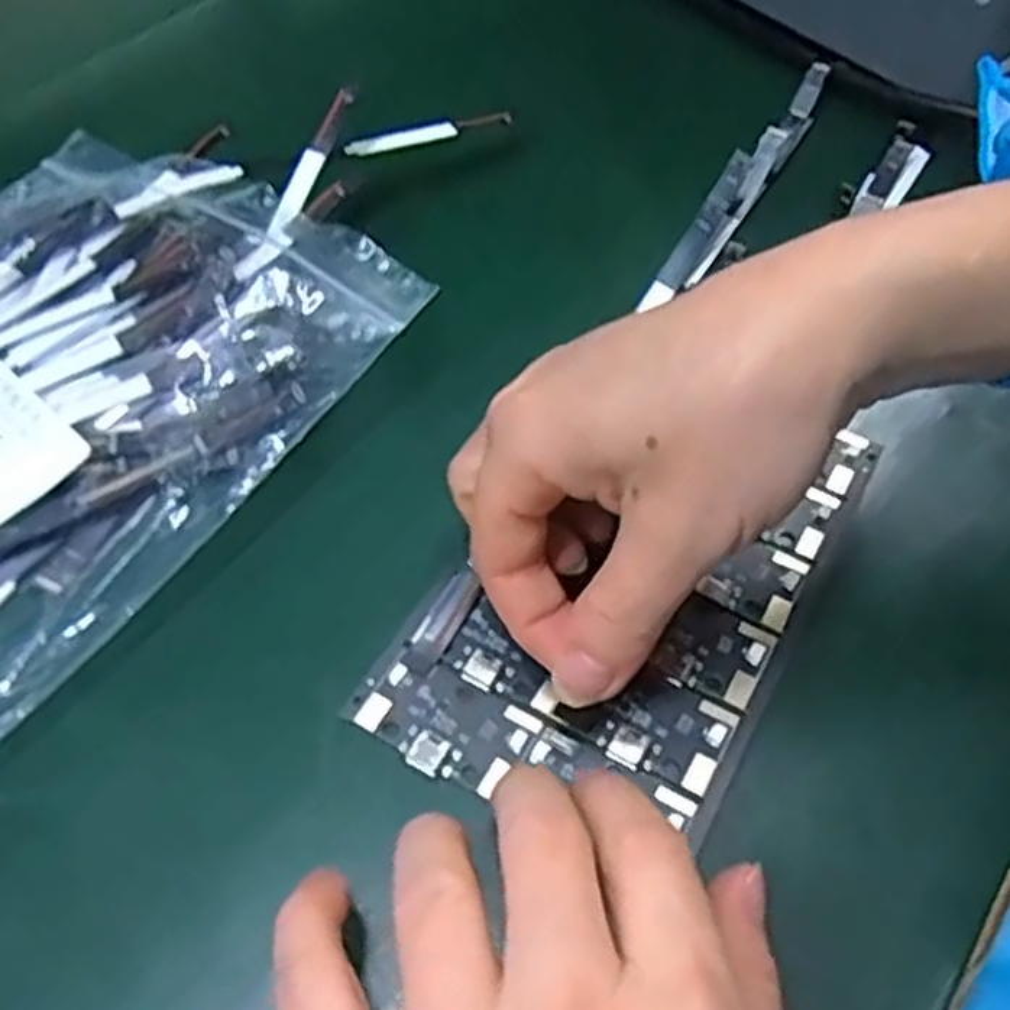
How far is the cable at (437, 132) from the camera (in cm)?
31.2
